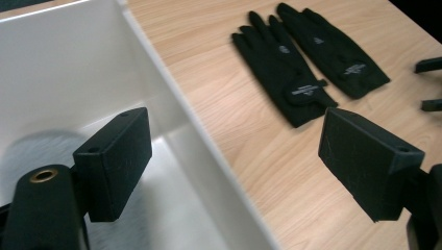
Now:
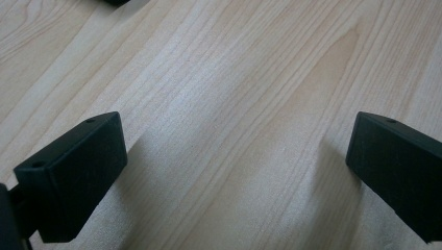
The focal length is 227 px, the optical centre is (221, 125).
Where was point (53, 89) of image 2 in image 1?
[268, 154]
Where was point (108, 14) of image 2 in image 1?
[290, 129]
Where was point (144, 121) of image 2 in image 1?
[298, 181]
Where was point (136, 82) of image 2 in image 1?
[297, 165]
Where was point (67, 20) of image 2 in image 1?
[274, 125]
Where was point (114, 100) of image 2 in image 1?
[289, 168]
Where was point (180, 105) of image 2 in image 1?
[311, 181]
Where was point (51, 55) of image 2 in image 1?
[268, 139]
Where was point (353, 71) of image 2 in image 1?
hidden
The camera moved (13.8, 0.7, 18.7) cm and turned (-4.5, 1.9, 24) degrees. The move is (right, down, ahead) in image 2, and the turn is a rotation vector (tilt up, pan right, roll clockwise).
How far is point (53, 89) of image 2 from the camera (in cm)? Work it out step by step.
Match in image 1: (268, 154)
Lens distortion: small
With the camera's turn undone = (268, 154) rotated by (4.5, -1.9, -24) degrees = (264, 117)
Disparity in x = 264 - 53 = 211 px
Pixels from centre = 264 - 221 = 43 px
Depth = (focal length * move right - pixels from centre * move ahead) / disparity = (227 * 13.8 - 43 * 18.7) / 211 = (3132.6 - 804.1) / 211 = 2328.5 / 211 = 11.0 cm
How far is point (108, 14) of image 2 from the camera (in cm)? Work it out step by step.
Match in image 1: (290, 129)
Lens distortion: small
With the camera's turn undone = (290, 129) rotated by (4.5, -1.9, -24) degrees = (274, 85)
Disparity in x = 274 - 108 = 166 px
Pixels from centre = 274 - 221 = 53 px
Depth = (focal length * move right - pixels from centre * move ahead) / disparity = (227 * 13.8 - 53 * 18.7) / 166 = (3132.6 - 991.1) / 166 = 2141.5 / 166 = 12.9 cm
